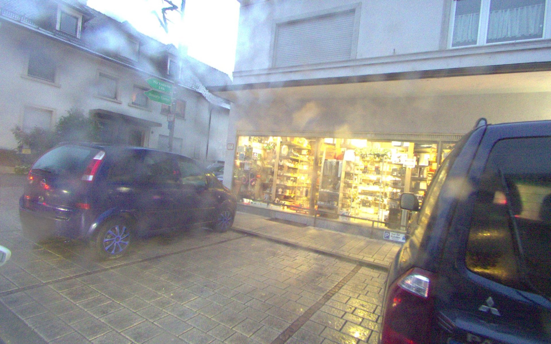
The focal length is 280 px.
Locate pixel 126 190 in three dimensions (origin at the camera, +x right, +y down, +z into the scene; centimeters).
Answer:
(-213, 15, 402)

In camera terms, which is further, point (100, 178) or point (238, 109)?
point (238, 109)

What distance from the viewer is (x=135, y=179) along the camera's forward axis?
421 centimetres

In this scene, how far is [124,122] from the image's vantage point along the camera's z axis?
57.5 ft

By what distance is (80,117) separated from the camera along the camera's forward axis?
14.3 metres

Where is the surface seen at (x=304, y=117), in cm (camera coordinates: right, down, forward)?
(81, -176, 827)

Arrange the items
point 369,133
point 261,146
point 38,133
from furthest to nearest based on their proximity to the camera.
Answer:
1. point 38,133
2. point 261,146
3. point 369,133

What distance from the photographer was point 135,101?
18.2 metres

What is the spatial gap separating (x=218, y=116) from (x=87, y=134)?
31.6 ft

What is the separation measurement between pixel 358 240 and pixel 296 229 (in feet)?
5.05

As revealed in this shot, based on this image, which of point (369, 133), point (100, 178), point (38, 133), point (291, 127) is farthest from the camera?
point (38, 133)

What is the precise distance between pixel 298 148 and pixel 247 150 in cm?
203

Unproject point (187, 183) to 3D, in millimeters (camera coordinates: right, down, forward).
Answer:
(-1606, 64, 5102)

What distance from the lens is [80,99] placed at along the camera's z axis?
15519mm

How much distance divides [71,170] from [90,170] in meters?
1.20

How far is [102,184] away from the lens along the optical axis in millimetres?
3783

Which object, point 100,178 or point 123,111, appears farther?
point 123,111

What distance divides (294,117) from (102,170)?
18.7ft

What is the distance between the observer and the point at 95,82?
631 inches

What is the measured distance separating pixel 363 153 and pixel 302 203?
2.45 meters

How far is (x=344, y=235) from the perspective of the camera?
7.08 meters

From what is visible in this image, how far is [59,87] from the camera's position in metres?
14.7
